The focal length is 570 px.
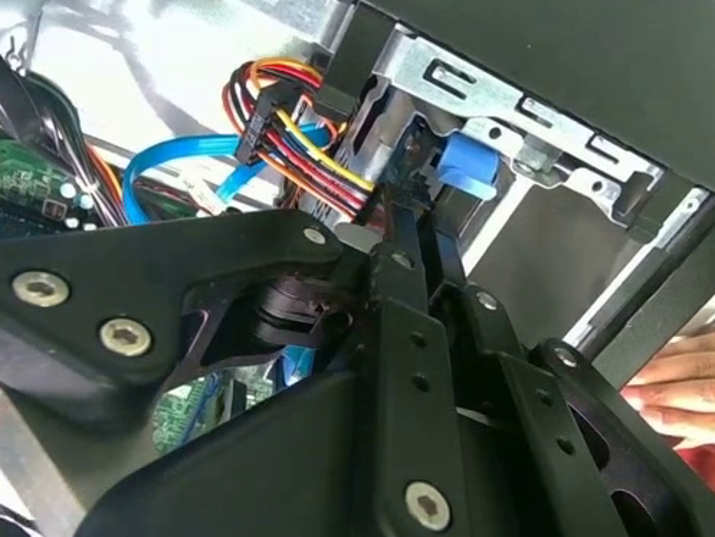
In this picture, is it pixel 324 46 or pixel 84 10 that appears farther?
pixel 84 10

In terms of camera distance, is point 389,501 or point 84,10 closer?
point 389,501

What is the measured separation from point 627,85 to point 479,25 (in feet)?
0.127

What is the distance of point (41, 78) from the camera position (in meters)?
0.224

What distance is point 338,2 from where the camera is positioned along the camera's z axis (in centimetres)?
11.7

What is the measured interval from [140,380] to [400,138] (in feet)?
0.373

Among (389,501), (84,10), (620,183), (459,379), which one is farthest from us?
(84,10)

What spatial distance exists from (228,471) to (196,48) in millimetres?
261

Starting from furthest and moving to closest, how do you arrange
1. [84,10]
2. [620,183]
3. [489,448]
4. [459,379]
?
[84,10] → [620,183] → [459,379] → [489,448]

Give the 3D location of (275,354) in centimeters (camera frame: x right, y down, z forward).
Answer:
(-1.6, 1.7, 11.2)

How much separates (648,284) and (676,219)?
0.021 m

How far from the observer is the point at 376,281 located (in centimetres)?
10.8

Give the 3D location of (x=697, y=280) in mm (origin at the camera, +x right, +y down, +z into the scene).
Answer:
(98, 3, 161)

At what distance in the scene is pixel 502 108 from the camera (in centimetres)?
13.4

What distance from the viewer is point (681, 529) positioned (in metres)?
0.086

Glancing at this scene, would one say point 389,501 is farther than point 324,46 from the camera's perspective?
No

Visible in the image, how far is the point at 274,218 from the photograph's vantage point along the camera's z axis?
10.9 centimetres

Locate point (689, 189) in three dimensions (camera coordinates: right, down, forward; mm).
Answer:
(88, -21, 148)

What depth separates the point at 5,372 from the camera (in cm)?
6.6

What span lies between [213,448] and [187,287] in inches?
1.00

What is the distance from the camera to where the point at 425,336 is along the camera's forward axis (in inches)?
3.64

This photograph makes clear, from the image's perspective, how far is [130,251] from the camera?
0.083 metres

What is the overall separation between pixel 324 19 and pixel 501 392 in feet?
0.274
